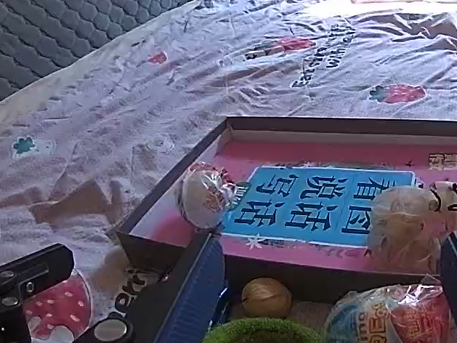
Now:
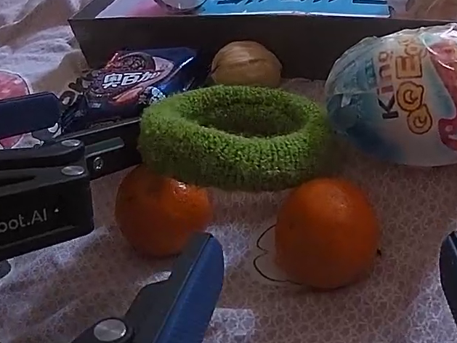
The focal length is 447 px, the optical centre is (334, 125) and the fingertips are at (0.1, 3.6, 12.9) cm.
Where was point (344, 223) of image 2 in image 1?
out of view
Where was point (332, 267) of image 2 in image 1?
out of view
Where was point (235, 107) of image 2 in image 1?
[258, 333]
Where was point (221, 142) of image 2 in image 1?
out of view
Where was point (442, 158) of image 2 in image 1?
out of view
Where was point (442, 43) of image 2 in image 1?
[399, 309]
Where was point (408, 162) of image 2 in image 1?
out of view
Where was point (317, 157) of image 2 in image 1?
out of view
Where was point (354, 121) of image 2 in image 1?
out of view
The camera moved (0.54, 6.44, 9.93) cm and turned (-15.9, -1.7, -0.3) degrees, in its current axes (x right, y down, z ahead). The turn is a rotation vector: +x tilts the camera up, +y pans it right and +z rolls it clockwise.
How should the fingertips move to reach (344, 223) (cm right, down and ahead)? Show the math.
Same point in image 1: out of view, so can't triangulate
Estimated depth ≈ 14.2 cm
Right of the camera = (x - centre x) · depth / focal length = (344 - 334) · 14.2 / 447 = 0.3 cm
Down from the camera = (y - centre y) · depth / focal length = (223 - 125) · 14.2 / 447 = 3.1 cm
From the fingertips = (right, down, depth) - fingertips = (0.3, 3.1, 14.2) - (0.1, 3.6, 12.9) = (0.2, -0.5, 1.3) cm
If I closed now, would that point be between the fingertips? maybe
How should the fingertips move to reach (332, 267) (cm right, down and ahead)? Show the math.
Same point in image 1: out of view, so can't triangulate
Estimated depth ≈ 14.1 cm
Right of the camera = (x - centre x) · depth / focal length = (332 - 334) · 14.1 / 447 = -0.1 cm
Down from the camera = (y - centre y) · depth / focal length = (267 - 125) · 14.1 / 447 = 4.5 cm
From the fingertips = (right, down, depth) - fingertips = (-0.1, 4.5, 14.1) - (0.1, 3.6, 12.9) = (-0.2, 0.9, 1.2) cm
If I closed now, would that point be between the fingertips? maybe
